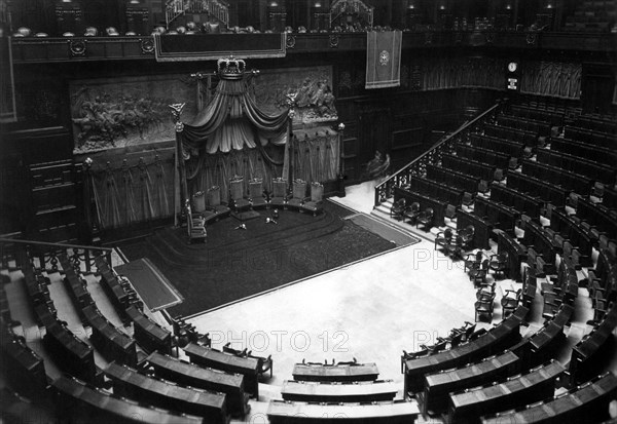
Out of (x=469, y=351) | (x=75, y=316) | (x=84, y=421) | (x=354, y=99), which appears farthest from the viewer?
(x=354, y=99)

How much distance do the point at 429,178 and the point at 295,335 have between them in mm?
11823

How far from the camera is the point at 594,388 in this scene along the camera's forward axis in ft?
34.1

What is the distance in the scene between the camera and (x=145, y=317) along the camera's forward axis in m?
14.1

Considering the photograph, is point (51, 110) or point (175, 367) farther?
point (51, 110)

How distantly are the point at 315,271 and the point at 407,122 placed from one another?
492 inches

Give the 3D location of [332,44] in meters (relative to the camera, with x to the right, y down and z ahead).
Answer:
(1.02, -7.10, 23.86)

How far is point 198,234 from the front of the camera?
2056 centimetres

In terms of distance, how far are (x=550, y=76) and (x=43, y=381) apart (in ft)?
78.1

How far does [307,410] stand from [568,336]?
6969 mm

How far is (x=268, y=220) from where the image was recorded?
2244 cm

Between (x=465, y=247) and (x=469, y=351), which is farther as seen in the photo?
(x=465, y=247)

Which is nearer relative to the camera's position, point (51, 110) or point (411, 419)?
point (411, 419)

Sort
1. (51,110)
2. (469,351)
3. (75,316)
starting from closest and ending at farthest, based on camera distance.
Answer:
(469,351) < (75,316) < (51,110)

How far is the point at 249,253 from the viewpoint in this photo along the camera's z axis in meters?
19.9

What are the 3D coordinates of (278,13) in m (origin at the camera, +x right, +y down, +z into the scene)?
(-1.26, -8.25, 23.41)

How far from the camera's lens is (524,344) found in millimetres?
12359

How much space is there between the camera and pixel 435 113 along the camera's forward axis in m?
28.8

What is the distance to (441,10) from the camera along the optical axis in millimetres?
28016

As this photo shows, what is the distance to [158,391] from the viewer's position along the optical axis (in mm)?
10789

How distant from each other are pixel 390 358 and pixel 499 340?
269 centimetres

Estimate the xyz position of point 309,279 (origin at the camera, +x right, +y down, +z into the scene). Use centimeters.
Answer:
(2, 218, 1811)

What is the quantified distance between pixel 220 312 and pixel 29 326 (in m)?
4.93
